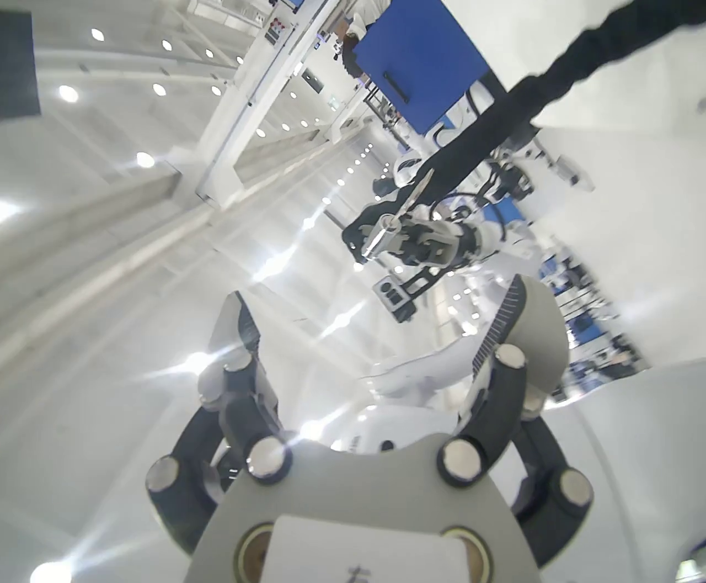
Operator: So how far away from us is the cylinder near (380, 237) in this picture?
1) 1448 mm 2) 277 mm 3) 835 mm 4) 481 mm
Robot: 2
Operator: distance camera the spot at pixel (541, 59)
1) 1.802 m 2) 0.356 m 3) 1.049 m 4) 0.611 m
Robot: 2
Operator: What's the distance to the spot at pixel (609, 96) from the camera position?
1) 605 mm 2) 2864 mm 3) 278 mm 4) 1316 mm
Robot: 3
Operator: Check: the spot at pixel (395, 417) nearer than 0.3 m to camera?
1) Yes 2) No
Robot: 2
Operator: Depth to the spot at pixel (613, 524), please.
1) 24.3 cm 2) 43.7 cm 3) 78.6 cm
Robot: 1
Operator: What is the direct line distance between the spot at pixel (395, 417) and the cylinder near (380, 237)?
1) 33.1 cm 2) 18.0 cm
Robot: 1
